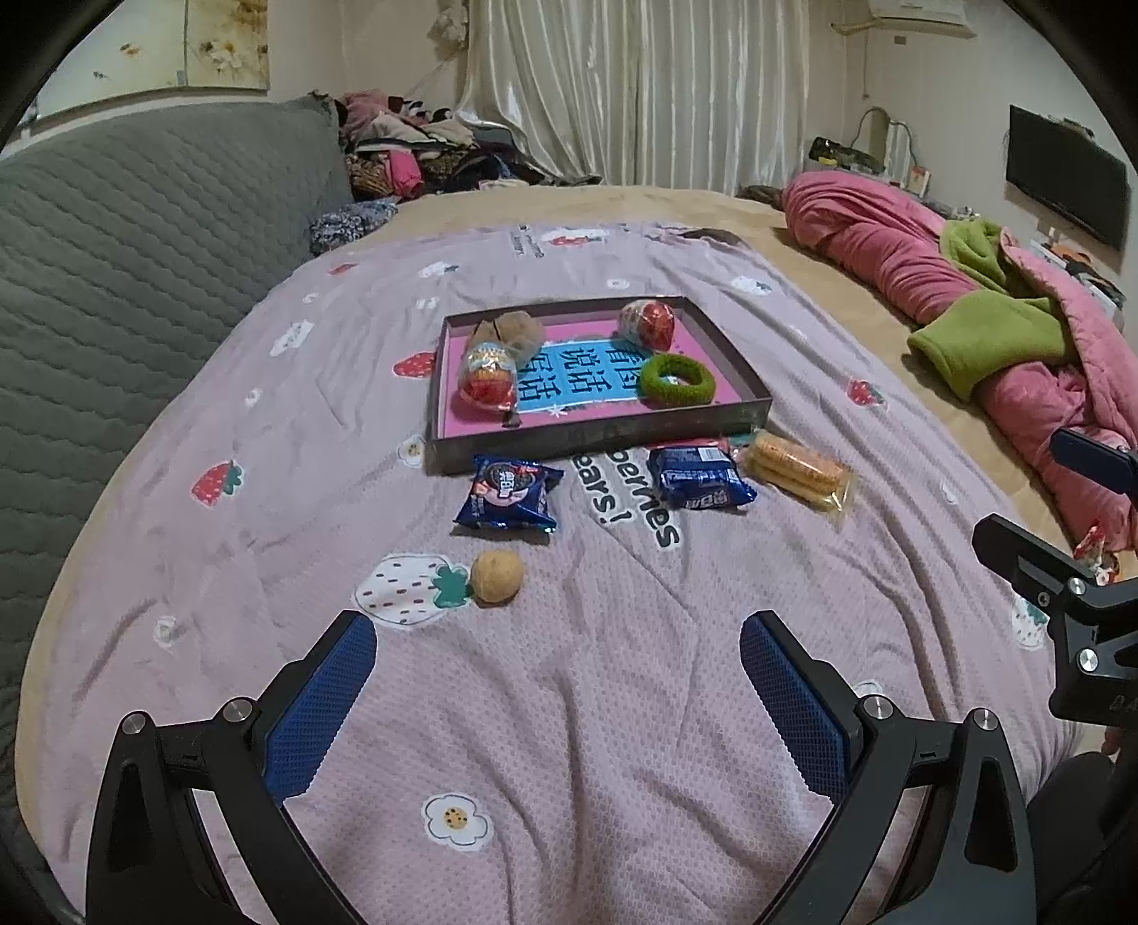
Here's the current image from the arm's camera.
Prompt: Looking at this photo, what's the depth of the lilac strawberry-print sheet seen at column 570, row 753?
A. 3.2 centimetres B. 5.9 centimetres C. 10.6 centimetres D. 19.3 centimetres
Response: D

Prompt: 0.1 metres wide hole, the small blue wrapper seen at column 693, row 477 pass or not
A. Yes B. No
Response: A

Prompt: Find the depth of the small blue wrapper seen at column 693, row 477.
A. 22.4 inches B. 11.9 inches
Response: B

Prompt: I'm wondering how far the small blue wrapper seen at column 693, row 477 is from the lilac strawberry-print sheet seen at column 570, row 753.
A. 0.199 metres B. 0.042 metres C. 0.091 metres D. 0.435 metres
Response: A

